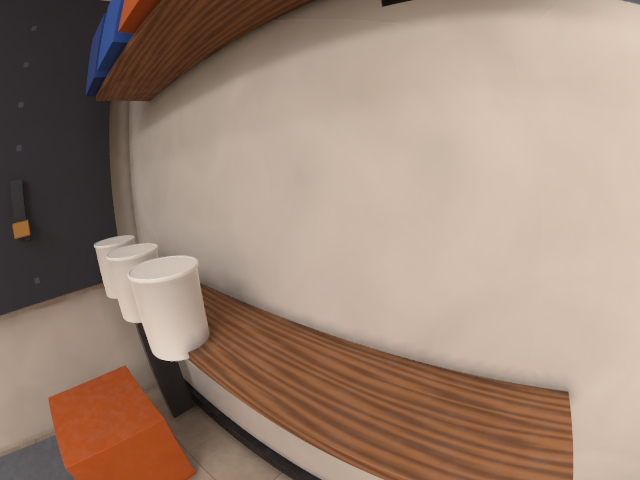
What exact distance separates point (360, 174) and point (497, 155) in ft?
0.867

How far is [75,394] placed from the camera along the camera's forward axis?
0.836m

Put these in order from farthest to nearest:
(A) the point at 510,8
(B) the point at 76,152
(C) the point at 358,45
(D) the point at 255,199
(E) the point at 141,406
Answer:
(B) the point at 76,152 → (E) the point at 141,406 → (D) the point at 255,199 → (C) the point at 358,45 → (A) the point at 510,8

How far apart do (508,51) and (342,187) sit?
0.422m

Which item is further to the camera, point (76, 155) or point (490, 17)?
point (76, 155)

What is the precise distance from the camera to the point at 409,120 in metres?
0.459

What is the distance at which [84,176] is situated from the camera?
107.0cm

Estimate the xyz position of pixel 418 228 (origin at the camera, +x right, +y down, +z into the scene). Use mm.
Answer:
(181, -21, 497)

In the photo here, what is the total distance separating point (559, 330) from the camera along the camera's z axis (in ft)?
1.178

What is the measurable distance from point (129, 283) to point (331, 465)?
96.7 cm

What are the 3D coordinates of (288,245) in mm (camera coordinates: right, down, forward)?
(-79, 14, 701)

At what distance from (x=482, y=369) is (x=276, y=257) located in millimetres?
564

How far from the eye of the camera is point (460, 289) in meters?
0.469

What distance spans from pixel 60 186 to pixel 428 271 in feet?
5.260

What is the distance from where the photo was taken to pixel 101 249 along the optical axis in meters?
0.852

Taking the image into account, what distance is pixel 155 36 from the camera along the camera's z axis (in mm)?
533

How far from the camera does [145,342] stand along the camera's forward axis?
1.182 metres

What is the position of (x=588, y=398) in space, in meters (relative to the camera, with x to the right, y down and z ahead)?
(0.544, 0.321, 0.317)

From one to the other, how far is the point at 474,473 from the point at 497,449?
62mm

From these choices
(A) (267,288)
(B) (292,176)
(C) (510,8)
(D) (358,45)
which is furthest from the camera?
(A) (267,288)

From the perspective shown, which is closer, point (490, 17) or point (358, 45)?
point (490, 17)

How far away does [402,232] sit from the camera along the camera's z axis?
0.517 m

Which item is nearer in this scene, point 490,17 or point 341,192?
point 490,17
